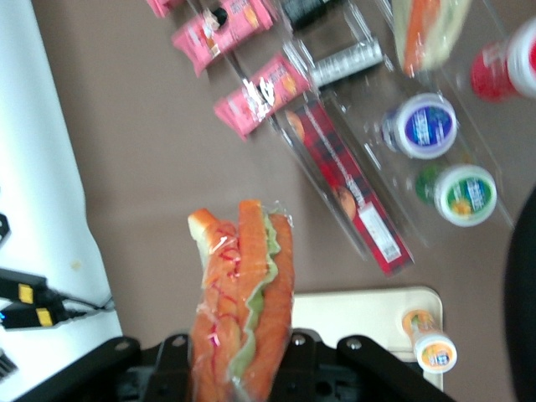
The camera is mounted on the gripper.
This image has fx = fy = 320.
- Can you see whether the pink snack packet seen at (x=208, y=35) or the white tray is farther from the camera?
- the white tray
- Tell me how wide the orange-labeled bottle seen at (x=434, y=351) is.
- ~4.6 centimetres
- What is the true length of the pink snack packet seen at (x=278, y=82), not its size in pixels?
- ~11.7 centimetres
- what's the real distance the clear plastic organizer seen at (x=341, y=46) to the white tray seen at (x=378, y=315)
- ~42.5 centimetres
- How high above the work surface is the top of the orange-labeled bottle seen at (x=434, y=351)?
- ~8.4 centimetres
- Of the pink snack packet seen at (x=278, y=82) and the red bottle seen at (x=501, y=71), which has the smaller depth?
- the red bottle
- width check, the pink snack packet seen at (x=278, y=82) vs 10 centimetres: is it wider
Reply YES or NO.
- NO
